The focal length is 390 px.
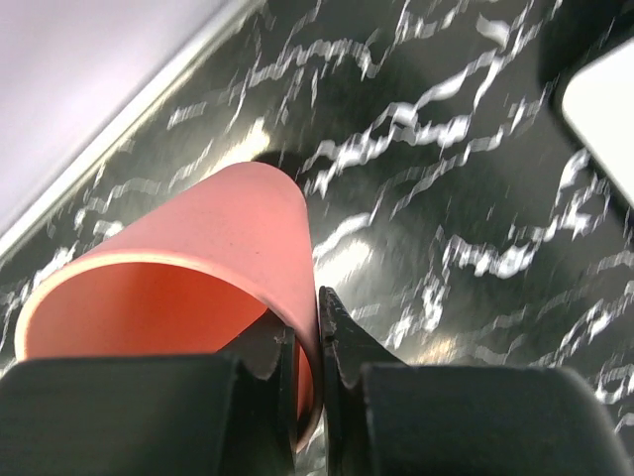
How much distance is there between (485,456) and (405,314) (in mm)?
276

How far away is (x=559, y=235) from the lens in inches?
10.91

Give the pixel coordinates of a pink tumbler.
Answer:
(198, 248)

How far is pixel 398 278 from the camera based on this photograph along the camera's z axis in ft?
0.945

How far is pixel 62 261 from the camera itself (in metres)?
0.289

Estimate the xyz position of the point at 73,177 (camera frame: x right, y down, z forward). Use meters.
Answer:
(-0.173, -0.046, 0.271)

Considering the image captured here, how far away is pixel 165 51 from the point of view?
0.240m

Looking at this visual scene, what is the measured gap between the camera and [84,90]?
0.222 m

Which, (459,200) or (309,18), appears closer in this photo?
(309,18)

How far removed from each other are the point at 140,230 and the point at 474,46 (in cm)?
23.8

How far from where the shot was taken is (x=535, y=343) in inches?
11.91

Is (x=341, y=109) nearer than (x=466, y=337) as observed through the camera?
Yes

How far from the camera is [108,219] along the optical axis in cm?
27.9

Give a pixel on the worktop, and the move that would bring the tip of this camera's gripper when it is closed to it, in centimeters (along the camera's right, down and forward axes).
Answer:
[445,198], offset (9.1, -4.9, 12.2)

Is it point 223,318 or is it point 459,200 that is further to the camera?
point 459,200

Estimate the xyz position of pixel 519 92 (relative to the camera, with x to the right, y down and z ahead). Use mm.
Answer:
(132, -97, 250)

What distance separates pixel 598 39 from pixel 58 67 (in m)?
0.312

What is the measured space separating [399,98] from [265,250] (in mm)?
187

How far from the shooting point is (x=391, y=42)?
0.797ft
